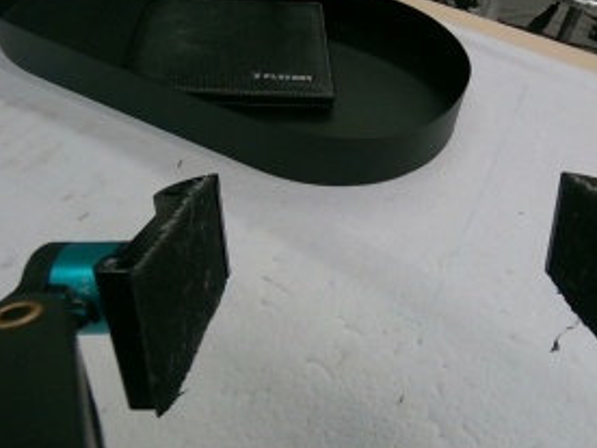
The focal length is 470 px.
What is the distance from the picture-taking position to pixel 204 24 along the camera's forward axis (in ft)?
0.950

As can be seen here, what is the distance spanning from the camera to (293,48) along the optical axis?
27.8 cm

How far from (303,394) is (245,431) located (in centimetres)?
2.2

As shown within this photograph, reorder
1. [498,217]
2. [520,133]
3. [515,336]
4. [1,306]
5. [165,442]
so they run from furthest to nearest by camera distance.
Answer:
1. [520,133]
2. [498,217]
3. [515,336]
4. [165,442]
5. [1,306]

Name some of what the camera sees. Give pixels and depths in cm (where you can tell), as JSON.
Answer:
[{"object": "wallet", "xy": [239, 53], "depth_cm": 27.4}, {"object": "tray", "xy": [401, 133]}]

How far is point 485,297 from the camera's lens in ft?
0.619

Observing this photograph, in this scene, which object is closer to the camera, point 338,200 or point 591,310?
point 591,310

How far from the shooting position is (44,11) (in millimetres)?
323

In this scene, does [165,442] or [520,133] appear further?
[520,133]

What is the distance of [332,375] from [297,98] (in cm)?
15.2

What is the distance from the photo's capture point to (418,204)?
22.2 cm

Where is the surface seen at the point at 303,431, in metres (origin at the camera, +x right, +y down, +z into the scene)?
(0.002, 0.068, 0.154)

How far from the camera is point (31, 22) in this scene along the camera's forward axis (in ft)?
1.033

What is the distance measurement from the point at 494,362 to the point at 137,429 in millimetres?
126

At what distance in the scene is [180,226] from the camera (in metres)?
0.092

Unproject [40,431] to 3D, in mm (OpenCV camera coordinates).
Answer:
(-27, 22, 51)

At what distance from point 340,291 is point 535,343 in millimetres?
80

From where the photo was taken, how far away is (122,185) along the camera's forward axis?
8.83 inches
